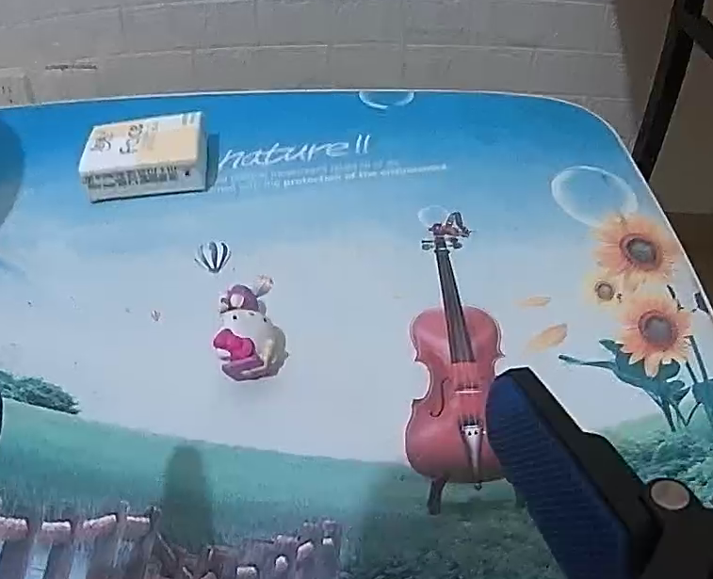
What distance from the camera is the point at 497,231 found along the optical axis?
0.873 ft

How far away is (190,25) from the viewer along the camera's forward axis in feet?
2.346

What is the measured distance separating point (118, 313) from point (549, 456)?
0.615 ft

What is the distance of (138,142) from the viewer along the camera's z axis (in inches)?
10.67

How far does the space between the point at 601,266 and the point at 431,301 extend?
3.33 inches

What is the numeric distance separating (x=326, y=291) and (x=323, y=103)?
0.499ft

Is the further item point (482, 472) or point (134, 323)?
point (134, 323)

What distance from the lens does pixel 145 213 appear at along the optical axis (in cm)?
26.8

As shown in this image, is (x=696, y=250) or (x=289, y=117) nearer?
(x=289, y=117)

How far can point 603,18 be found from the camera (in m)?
0.701

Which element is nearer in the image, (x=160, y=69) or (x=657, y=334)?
(x=657, y=334)

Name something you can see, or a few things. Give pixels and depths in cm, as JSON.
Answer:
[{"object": "small toy", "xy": [249, 334], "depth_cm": 19.9}, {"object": "yellow box", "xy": [145, 155], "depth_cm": 26.3}]

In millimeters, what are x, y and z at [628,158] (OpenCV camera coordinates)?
(163, -69, 307)

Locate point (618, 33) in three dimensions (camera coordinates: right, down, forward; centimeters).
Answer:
(39.6, -34.5, 71.5)

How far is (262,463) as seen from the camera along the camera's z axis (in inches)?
7.31

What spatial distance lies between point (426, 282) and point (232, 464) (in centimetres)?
11.0

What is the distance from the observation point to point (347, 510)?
0.176 m

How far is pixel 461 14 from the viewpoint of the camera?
70.8 centimetres
